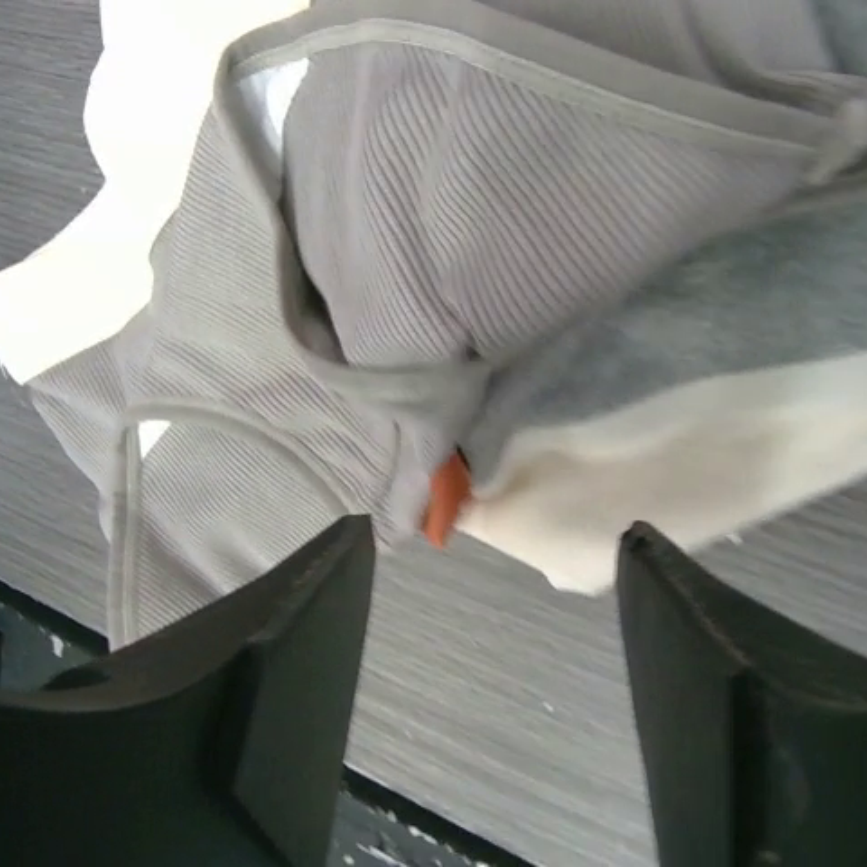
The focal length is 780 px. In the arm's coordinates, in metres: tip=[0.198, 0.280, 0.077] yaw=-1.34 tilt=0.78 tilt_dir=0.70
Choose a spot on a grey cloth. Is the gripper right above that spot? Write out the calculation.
Grey cloth: at (495, 167)
Going straight down, the gripper lands at: (570, 482)
Offset right in the picture ≈ 0.003 m
Offset up in the picture ≈ 0.067 m
Picture right, in the arm's axes = (cos(yaw), sin(yaw)) = (cos(-1.34), sin(-1.34)) = (0.229, -0.973)
Picture up, in the arm's axes = (-sin(yaw), cos(yaw)) = (0.973, 0.229)
Move = offset right · picture right + offset up · picture up = 0.003 · (0.229, -0.973) + 0.067 · (0.973, 0.229) = (0.066, 0.012) m
Target = tip + move = (0.198, 0.280) + (0.066, 0.012) = (0.264, 0.292) m
Distance to move = √(0.066² + 0.012²) = 0.067 m
Lined up (within 0.02 m)? 0.067 ≥ 0.02, so no
